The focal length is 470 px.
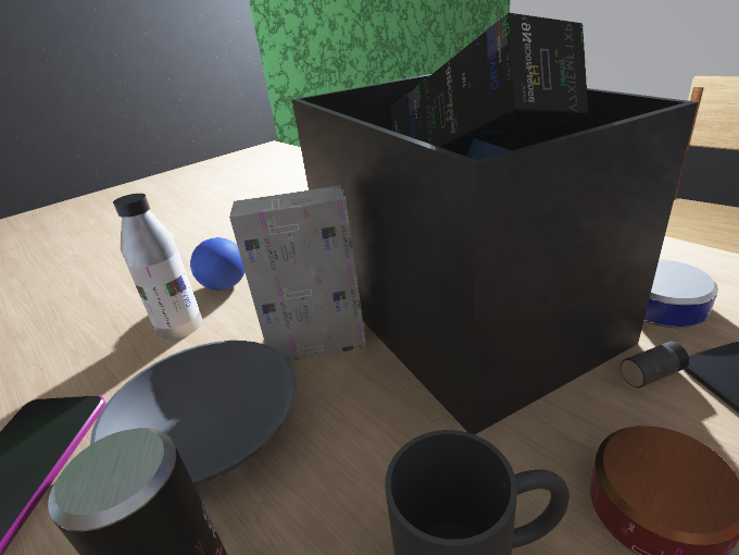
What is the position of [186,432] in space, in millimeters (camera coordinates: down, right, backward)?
(132, -155, -403)

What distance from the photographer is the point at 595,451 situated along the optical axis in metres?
0.345

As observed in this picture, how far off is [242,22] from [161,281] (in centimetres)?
87.0

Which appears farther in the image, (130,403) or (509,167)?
(130,403)

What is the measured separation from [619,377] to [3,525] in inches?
19.42

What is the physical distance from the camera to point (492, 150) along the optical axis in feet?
1.177

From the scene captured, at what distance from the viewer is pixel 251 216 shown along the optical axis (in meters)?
0.395

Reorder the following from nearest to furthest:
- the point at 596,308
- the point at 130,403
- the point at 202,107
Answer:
the point at 596,308, the point at 130,403, the point at 202,107

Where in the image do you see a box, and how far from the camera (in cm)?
[301,271], 42.7 cm

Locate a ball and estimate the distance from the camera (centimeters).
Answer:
(216,263), 57.2 centimeters

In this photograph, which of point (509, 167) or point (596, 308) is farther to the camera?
point (596, 308)

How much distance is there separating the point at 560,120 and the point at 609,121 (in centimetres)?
6.2

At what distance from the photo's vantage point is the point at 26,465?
0.387 metres

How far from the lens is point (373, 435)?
382 mm

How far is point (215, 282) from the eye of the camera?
58.1cm

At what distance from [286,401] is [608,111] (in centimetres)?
36.2

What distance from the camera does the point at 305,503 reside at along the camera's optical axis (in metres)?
0.337

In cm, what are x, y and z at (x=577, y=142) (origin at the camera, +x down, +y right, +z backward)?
(-8.4, 12.9, -28.9)

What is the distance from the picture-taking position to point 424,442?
26.5 cm

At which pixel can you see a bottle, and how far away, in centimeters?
[157, 269], 48.9 centimeters

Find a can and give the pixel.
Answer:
(145,527)
